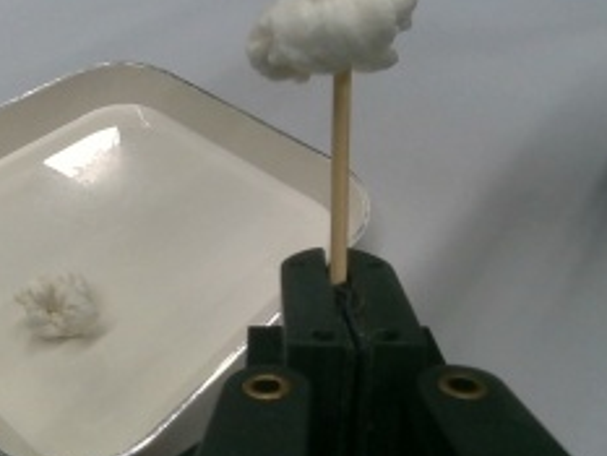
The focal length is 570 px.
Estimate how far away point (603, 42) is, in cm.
33.8
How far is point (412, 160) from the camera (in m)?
0.254
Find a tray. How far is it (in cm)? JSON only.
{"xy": [113, 181], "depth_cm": 22.8}
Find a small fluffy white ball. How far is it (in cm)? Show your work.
Pixel: (56, 300)
Edges: (26, 311), (93, 302)
Size in pixels = √((93 - 26)² + (311 - 302)²) = 68 px
Actual size ≈ 2.0 cm
Distance = focal length · actual size / size in pixels = 570 · 2.0 / 68 = 16.8 cm
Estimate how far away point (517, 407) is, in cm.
6.7
